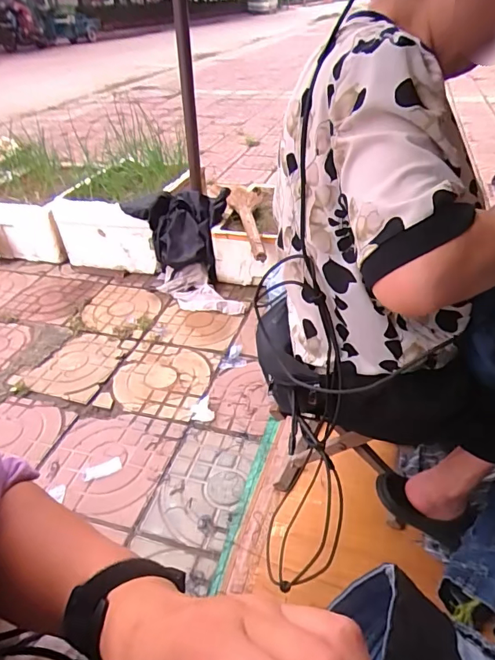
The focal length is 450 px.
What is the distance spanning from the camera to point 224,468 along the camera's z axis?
1098 mm

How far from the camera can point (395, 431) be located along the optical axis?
748 millimetres

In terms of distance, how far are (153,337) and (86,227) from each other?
24.88 inches

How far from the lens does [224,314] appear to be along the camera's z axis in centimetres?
164.8

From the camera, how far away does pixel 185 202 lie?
177.5cm

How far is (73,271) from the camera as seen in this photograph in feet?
6.55

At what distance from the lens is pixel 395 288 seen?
414 millimetres

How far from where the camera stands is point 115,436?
3.954ft

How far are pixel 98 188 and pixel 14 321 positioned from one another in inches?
26.97

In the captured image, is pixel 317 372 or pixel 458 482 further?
pixel 458 482

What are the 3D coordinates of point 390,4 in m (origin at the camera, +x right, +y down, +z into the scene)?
(0.183, -0.417, 0.576)

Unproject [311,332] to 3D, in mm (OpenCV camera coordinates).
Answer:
(97, 3, 682)

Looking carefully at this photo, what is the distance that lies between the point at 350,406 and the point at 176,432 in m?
0.61

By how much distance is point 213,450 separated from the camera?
114.9cm

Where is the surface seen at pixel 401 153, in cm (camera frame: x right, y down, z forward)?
(14.7, -16.8, 42.8)

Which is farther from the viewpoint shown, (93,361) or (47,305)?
(47,305)

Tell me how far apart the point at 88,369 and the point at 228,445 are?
1.864 ft

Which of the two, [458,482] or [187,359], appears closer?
[458,482]

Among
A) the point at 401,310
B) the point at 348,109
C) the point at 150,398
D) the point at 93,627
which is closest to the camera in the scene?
the point at 93,627

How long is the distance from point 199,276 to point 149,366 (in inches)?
18.04

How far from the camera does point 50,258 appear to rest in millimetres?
2038

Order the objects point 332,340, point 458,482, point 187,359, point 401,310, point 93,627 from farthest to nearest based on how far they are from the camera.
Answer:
point 187,359
point 458,482
point 332,340
point 401,310
point 93,627

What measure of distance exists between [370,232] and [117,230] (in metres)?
1.57
